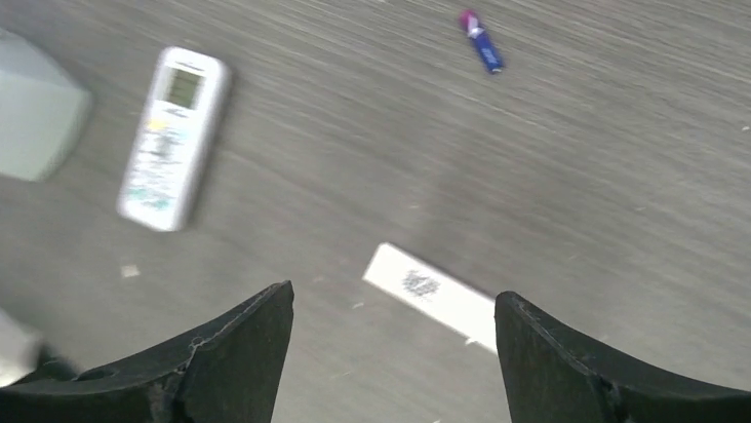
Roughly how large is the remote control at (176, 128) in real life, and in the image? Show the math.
True span: about 13.1 cm
Endpoints: (147, 226), (199, 53)
Span in the image = sqrt((199 - 147)^2 + (226 - 53)^2) = 181 px
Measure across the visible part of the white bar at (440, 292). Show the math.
True span: about 3.0 cm
Endpoints: (428, 315), (450, 277)
Span in the image = sqrt((450 - 428)^2 + (315 - 277)^2) = 44 px
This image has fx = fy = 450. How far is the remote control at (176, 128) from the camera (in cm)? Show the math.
Depth = focal length * true span / span in the image = 450 * 13.1 / 181 = 32.6 cm
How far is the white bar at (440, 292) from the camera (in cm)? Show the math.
Depth = focal length * true span / span in the image = 450 * 3.0 / 44 = 30.7 cm
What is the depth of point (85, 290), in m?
0.368
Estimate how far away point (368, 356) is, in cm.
30.9
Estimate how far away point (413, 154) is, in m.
0.299
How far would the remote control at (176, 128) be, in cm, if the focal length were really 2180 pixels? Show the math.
Depth = focal length * true span / span in the image = 2180 * 13.1 / 181 = 157.8 cm
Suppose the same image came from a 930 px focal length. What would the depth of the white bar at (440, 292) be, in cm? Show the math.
Depth = focal length * true span / span in the image = 930 * 3.0 / 44 = 63.4 cm
